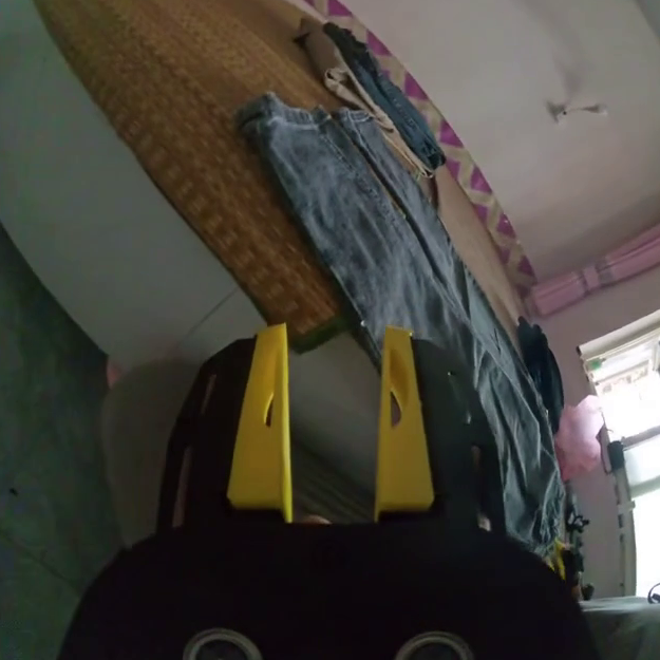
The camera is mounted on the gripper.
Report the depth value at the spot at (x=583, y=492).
1.1 meters

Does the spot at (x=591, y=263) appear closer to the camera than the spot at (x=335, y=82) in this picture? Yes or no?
no

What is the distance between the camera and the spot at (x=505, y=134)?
1.6 meters

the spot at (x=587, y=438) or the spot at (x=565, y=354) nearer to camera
the spot at (x=587, y=438)

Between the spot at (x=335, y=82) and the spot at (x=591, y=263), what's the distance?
2.4 meters

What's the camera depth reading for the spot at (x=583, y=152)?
1.4 meters

